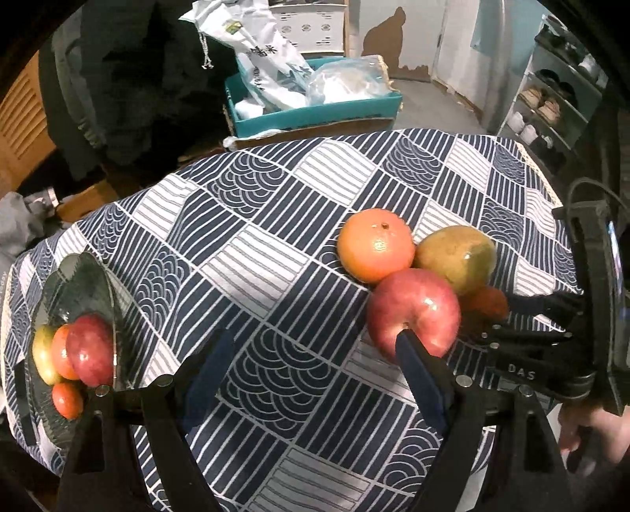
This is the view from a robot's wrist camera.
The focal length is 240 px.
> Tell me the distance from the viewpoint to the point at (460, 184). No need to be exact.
11 inches, roughly.
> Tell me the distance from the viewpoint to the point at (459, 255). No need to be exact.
7 inches, roughly.
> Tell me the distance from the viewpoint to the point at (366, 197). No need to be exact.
10 inches, roughly.
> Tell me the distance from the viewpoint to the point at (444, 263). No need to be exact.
7 inches, roughly.
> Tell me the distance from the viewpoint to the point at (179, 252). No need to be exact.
8 inches, roughly.
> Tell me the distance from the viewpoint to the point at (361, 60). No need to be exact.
13 inches, roughly.
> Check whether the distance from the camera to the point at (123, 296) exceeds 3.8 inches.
yes
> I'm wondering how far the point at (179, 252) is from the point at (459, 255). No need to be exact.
~10 inches
